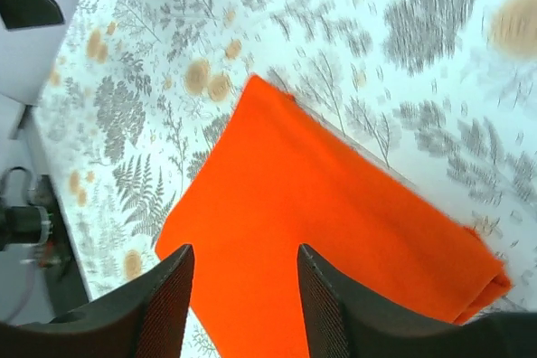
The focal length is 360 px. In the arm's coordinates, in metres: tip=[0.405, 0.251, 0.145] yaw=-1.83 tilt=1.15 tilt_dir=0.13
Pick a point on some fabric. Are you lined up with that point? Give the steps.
Fabric: at (303, 188)
Spot straight below the gripper: (357, 251)
Offset right in the picture ≈ -0.039 m
Offset up in the picture ≈ 0.046 m
Picture right, in the arm's axes = (cos(yaw), sin(yaw)) = (cos(-1.83), sin(-1.83)) = (-0.256, -0.967)
Picture up, in the arm's axes = (-sin(yaw), cos(yaw)) = (0.967, -0.256)
Move = offset right × picture right + offset up × picture up = -0.039 × (-0.256, -0.967) + 0.046 × (0.967, -0.256) = (0.054, 0.026) m
Target = tip + move = (0.405, 0.251) + (0.054, 0.026) = (0.459, 0.277) m
Length of the move = √(0.054² + 0.026²) = 0.060 m
Lined up (within 0.02 m)? 0.060 ≥ 0.02, so no
